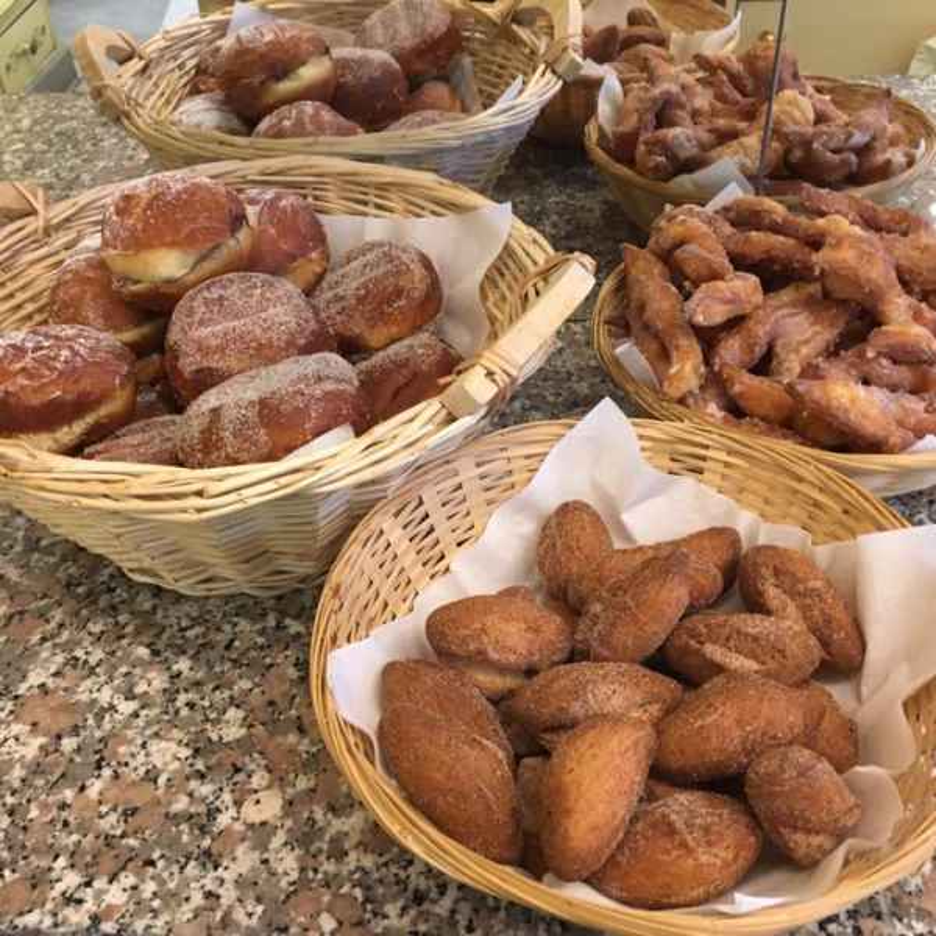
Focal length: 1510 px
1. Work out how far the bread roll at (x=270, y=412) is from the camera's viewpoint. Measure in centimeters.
About 73.2 cm
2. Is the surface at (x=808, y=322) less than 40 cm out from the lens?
No
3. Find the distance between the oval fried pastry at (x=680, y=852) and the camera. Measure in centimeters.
About 61.3 cm
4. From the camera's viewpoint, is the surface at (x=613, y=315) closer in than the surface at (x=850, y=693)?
No
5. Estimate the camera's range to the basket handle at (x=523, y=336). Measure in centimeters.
About 70.7 cm
